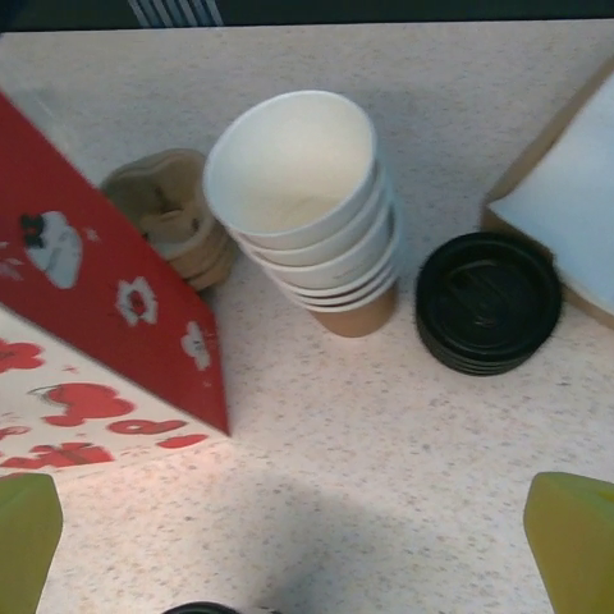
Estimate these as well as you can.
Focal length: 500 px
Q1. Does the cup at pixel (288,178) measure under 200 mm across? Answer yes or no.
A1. Yes

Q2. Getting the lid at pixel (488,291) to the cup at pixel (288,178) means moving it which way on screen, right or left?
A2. Left

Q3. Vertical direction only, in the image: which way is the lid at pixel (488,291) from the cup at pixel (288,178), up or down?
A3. Down

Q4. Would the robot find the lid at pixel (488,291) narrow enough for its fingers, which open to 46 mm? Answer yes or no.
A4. No

